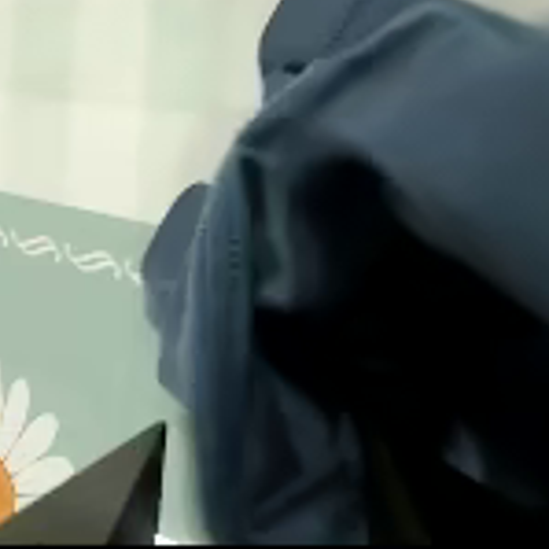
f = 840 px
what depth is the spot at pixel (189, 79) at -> Depth: 28.3 centimetres.
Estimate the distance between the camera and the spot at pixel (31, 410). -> About 35.5 centimetres from the camera.
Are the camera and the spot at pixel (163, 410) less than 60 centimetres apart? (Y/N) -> Y
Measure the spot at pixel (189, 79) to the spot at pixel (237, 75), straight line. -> About 2.2 centimetres apart.
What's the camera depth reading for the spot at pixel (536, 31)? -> Its depth is about 20.5 centimetres.
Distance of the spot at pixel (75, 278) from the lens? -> The spot at pixel (75, 278) sits about 33.0 centimetres away.
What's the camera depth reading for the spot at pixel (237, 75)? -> It's about 26.9 centimetres away.
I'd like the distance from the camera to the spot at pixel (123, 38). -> Depth: 30.3 centimetres.
